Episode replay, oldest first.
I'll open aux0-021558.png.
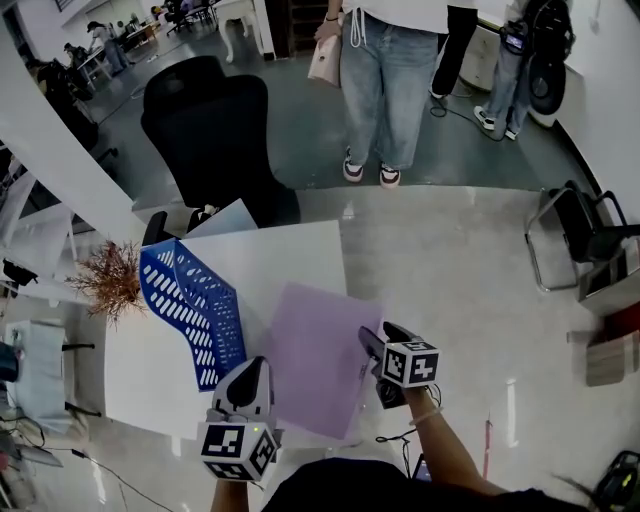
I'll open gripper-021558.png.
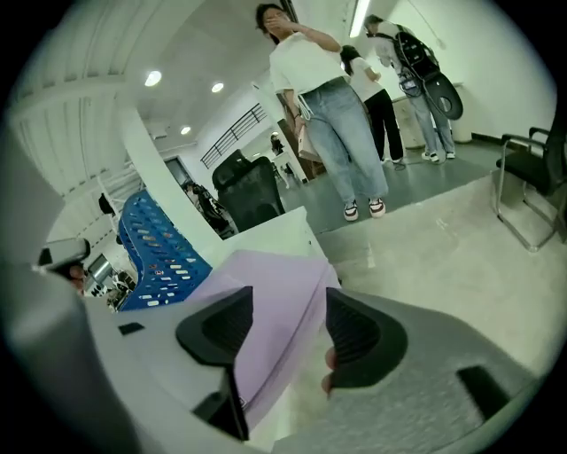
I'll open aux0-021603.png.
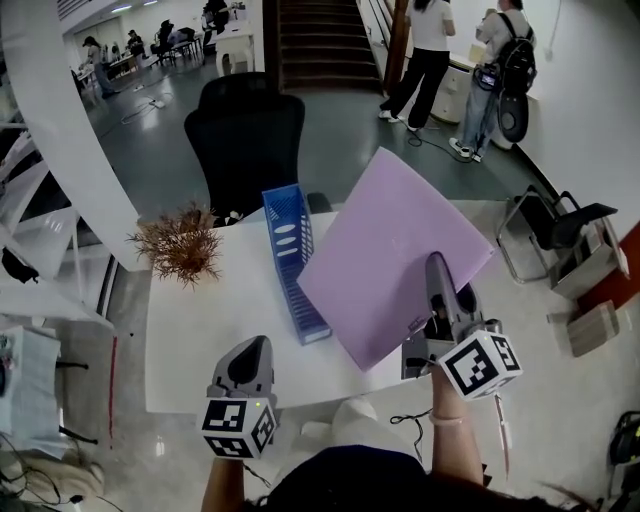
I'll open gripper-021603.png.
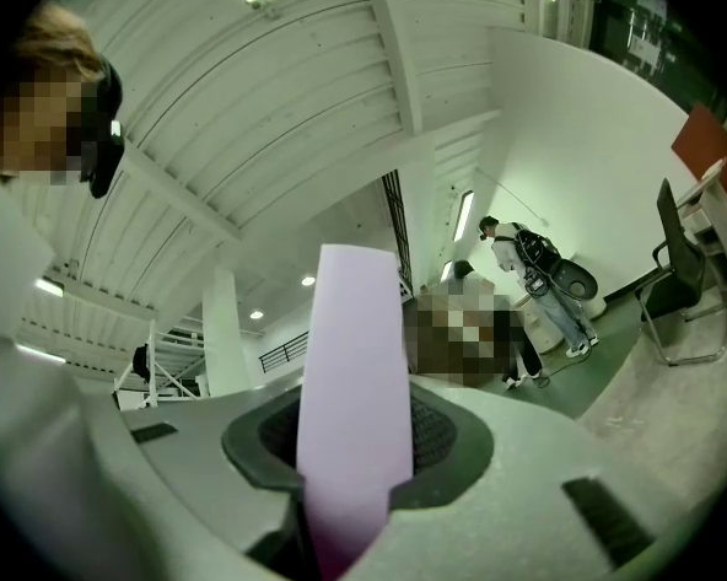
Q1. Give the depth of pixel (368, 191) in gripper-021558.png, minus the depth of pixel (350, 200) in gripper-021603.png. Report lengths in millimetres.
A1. -4758

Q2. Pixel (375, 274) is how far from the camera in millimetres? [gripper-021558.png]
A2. 595

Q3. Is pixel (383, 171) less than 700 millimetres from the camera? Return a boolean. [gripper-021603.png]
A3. False

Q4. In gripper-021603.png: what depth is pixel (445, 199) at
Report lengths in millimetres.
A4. 2589

